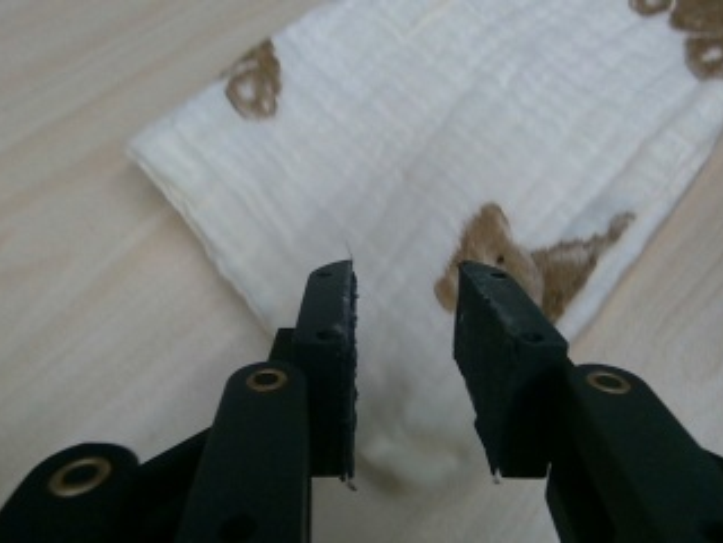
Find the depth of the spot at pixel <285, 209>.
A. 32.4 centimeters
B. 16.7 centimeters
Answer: B. 16.7 centimeters
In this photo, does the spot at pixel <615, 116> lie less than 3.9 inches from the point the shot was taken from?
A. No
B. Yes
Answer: A. No
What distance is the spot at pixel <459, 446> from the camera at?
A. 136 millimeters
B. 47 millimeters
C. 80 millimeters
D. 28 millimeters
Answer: A. 136 millimeters
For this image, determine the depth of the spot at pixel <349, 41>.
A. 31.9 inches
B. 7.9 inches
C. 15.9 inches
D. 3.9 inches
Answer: B. 7.9 inches
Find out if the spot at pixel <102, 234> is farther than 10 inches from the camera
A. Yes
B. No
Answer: B. No
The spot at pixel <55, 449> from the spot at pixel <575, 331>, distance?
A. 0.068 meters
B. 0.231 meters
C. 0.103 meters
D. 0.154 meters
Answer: D. 0.154 meters
